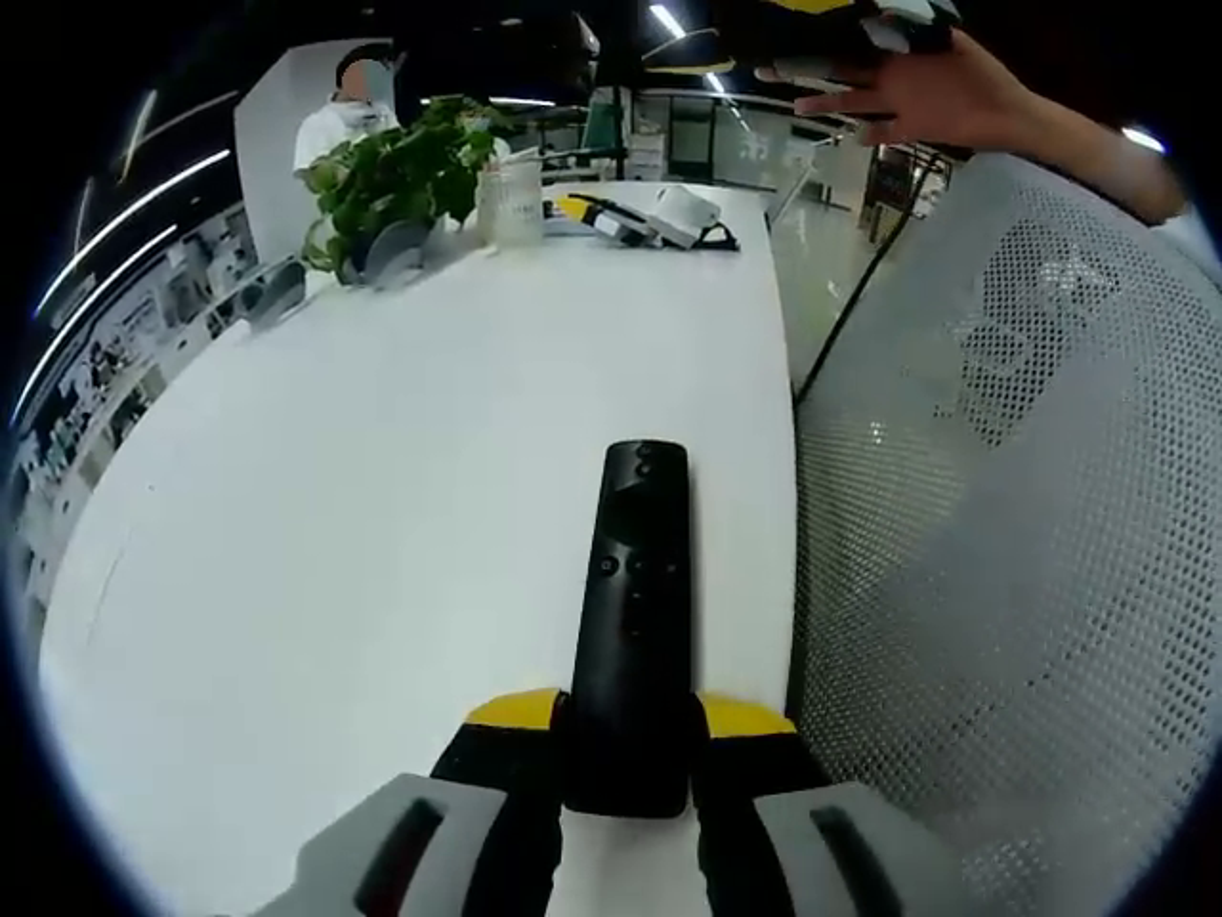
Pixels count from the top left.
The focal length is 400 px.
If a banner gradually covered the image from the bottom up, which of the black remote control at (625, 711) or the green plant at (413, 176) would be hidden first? the black remote control
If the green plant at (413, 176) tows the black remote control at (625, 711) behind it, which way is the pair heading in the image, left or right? left
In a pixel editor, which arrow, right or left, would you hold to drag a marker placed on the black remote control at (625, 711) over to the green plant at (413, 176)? left
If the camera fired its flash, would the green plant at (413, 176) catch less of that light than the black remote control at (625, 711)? yes
